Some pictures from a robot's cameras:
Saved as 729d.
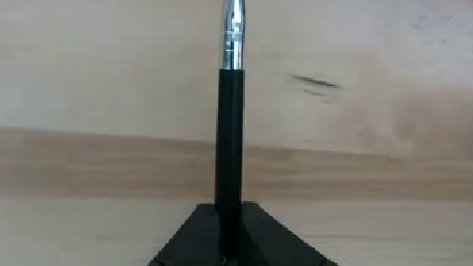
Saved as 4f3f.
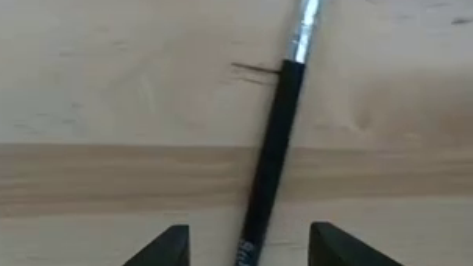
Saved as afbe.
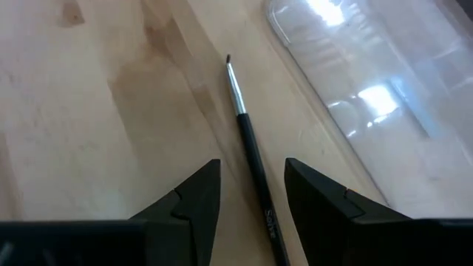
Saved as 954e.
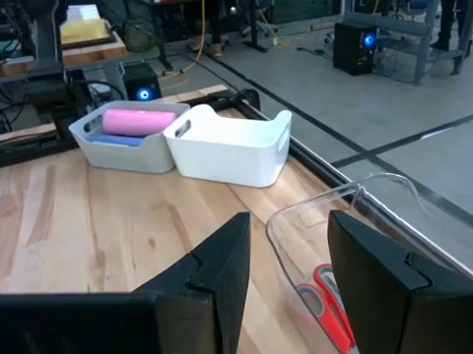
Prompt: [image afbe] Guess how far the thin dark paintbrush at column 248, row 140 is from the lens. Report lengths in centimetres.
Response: About 12.4cm

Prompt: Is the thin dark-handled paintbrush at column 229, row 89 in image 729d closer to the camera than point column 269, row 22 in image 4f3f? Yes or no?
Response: Yes

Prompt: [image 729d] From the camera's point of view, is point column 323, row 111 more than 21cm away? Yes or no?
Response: No

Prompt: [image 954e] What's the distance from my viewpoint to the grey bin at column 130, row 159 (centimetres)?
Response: About 59.1cm

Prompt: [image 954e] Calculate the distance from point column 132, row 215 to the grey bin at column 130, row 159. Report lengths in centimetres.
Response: About 12.8cm

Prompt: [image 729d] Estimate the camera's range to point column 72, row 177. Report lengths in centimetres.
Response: About 12.8cm

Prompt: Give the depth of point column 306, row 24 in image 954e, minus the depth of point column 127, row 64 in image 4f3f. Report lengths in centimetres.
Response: 514.7cm

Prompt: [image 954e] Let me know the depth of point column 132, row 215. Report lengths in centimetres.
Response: About 50.7cm

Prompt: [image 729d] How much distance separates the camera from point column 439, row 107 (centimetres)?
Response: About 13.3cm

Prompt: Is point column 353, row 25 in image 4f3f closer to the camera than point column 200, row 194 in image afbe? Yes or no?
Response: No

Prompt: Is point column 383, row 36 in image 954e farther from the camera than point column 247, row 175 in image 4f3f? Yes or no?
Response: Yes

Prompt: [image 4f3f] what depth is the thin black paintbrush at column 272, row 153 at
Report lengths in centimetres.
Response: About 12.9cm

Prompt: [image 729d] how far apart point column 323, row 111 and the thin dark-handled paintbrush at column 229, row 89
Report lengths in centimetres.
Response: About 3.9cm

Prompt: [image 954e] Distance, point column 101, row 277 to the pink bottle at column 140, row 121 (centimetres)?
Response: About 31.9cm

